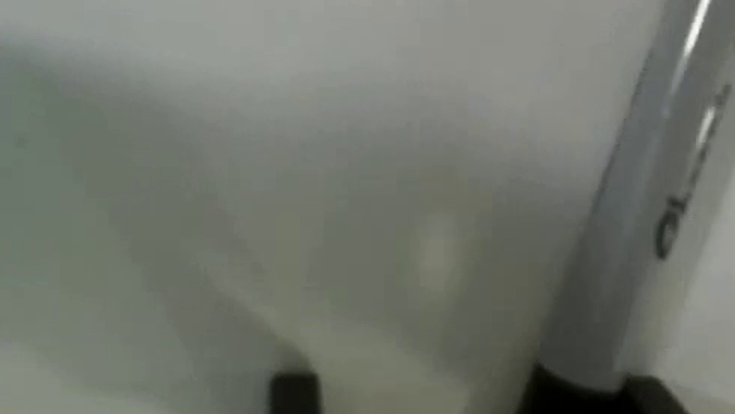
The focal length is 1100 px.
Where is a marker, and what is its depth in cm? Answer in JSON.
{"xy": [635, 252], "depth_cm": 15.7}
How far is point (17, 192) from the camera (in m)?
0.155
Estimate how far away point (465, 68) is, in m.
0.150
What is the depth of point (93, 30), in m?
0.148
